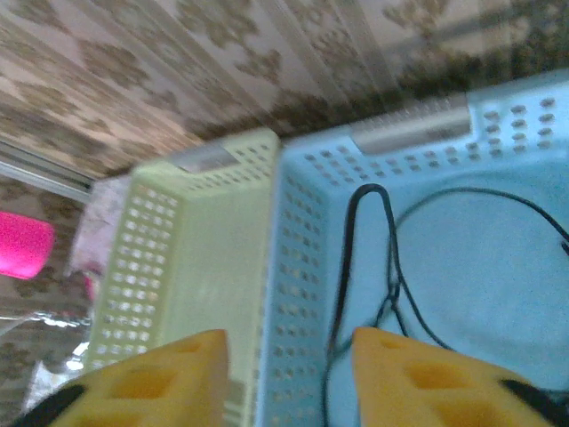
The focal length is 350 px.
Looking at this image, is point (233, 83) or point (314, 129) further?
point (314, 129)

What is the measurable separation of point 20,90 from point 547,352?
57.5 centimetres

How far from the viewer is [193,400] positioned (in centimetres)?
6.2

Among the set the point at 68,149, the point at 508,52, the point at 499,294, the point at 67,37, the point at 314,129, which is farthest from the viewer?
the point at 68,149

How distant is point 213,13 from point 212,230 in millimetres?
231

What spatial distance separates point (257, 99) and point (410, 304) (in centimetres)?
25.3

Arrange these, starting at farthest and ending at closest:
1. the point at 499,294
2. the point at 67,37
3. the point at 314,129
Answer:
the point at 314,129 → the point at 67,37 → the point at 499,294

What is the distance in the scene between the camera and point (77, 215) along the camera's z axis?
0.67 metres

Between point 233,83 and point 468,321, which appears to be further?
point 233,83

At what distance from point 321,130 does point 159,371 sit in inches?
14.58

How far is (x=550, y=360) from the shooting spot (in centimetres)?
21.8

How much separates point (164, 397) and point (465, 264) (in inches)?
10.03

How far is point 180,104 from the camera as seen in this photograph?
1.311 ft

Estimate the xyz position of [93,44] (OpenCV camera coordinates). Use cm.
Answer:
(-18.2, -15.9, 32.3)

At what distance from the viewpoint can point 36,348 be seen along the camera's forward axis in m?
0.59

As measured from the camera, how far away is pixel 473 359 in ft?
0.23

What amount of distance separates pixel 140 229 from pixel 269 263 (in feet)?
0.70

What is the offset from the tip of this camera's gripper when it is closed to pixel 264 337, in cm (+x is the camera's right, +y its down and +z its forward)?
(-1.7, 5.1, 14.8)

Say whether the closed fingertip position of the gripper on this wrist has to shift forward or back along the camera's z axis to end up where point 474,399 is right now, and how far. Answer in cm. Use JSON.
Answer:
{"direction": "back", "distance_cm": 3.4}

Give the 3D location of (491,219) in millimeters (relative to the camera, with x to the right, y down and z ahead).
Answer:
(155, 5, 262)

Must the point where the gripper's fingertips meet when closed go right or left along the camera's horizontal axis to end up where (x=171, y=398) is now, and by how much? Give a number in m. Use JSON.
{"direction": "left", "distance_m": 0.021}

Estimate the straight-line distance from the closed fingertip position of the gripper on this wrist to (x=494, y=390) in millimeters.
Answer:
49

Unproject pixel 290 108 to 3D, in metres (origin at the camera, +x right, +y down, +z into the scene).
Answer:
(0.004, -0.114, 0.382)

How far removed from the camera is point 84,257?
1.828ft

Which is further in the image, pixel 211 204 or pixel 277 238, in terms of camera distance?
pixel 211 204

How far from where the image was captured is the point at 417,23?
260 millimetres

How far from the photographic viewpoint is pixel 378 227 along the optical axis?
12.13 inches
